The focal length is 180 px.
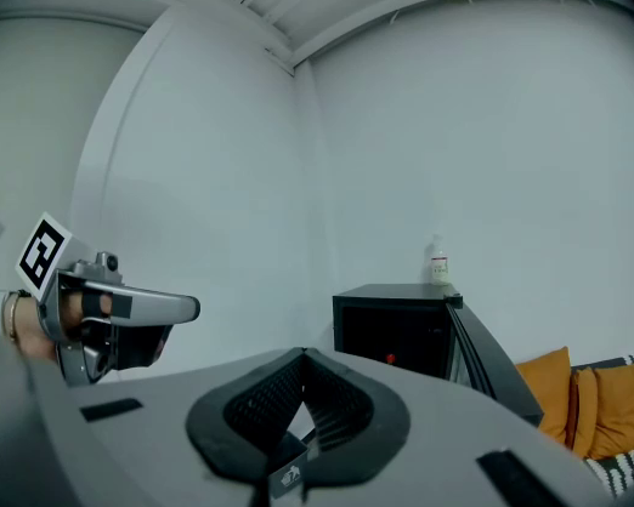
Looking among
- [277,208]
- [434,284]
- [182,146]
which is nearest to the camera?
[182,146]

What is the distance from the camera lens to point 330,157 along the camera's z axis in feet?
3.374

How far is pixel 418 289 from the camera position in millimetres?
628

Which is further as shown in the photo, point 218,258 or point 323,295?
point 323,295

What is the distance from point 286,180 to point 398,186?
1.923 feet

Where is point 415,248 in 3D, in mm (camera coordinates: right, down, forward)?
(450, -28, 783)

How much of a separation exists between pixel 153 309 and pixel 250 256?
2.099ft

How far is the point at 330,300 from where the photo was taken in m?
0.962

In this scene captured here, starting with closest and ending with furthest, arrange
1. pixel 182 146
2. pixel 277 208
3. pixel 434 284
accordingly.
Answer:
pixel 182 146, pixel 434 284, pixel 277 208

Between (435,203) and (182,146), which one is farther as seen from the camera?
(435,203)

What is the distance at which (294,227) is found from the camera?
983mm

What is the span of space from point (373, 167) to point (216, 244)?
0.822 m

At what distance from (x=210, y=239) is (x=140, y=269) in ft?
0.852

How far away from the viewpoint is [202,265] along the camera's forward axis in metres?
0.572

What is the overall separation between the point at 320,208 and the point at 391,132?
55.6 cm

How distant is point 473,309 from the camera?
62.9 centimetres

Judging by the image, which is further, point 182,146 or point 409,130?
point 409,130

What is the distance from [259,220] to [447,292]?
77.9 centimetres

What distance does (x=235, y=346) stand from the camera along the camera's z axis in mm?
627

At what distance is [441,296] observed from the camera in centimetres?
46.5

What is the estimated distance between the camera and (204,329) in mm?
544

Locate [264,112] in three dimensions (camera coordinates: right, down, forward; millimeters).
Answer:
(-289, -806, 875)

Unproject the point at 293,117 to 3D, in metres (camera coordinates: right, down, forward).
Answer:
(-0.151, -0.928, 1.083)
